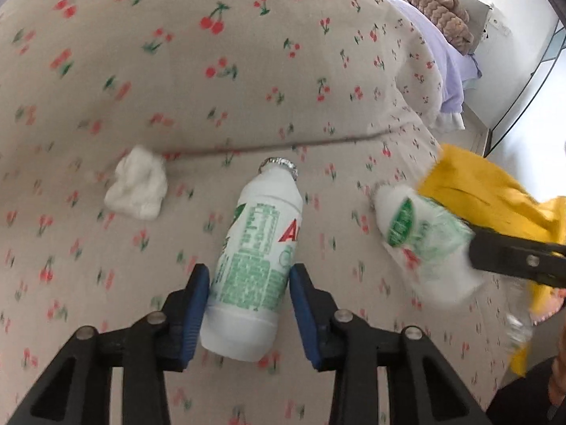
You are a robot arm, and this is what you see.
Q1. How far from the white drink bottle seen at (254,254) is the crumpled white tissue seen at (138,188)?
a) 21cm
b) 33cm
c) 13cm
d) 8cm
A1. d)

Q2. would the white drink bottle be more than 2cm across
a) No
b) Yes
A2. b)

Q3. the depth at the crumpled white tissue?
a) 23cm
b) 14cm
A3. b)

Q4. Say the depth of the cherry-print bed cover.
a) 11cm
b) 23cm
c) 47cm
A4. a)

